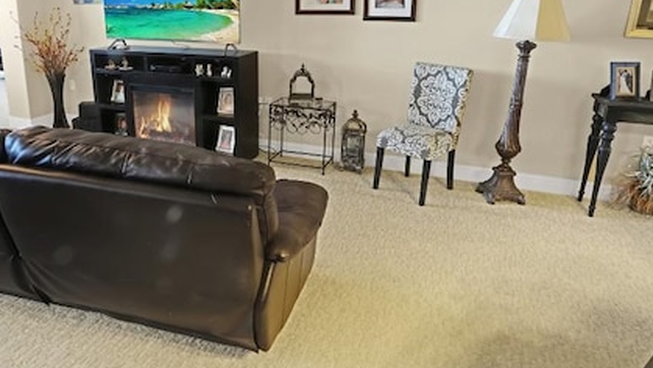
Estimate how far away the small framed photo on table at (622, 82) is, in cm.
314.3
